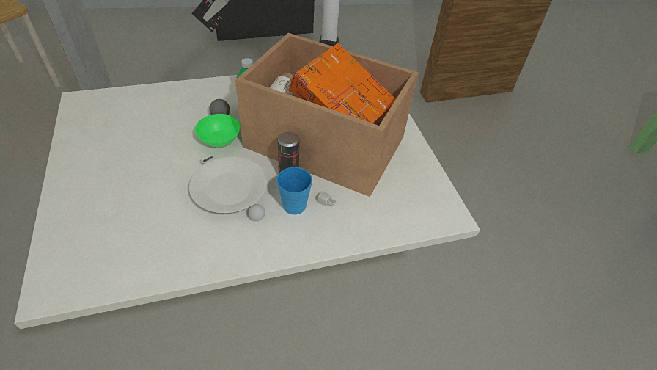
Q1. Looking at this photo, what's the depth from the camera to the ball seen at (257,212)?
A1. 103.2 cm

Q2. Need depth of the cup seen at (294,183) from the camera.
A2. 108.6 cm

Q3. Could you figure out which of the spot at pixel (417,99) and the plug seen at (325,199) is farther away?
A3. the spot at pixel (417,99)

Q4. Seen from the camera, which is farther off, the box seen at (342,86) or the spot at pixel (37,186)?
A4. the spot at pixel (37,186)

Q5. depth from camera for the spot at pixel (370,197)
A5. 113.1 cm

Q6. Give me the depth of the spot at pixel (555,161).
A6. 233.6 cm

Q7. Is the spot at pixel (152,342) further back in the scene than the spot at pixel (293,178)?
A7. yes

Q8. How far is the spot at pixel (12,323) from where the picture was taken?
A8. 159.4 cm

